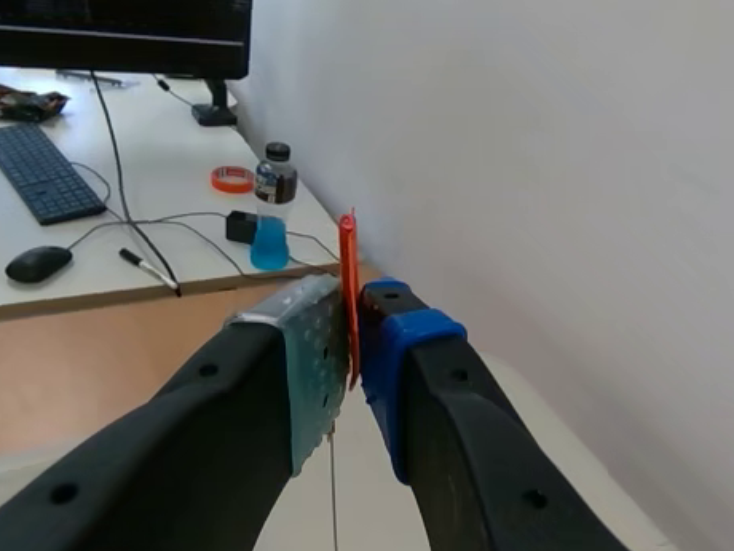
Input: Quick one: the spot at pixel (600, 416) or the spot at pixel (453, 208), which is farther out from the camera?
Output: The farther one is the spot at pixel (453, 208).
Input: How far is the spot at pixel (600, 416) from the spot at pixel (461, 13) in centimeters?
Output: Roughly 58.8 centimeters.
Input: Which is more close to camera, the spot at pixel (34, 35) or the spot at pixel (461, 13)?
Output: The closer one is the spot at pixel (461, 13).
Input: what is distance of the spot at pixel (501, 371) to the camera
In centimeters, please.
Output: 67.1 centimeters from the camera.
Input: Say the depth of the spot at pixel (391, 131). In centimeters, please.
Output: 109.7 centimeters.
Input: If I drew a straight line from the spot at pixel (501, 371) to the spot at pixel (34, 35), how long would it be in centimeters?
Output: approx 110.2 centimeters
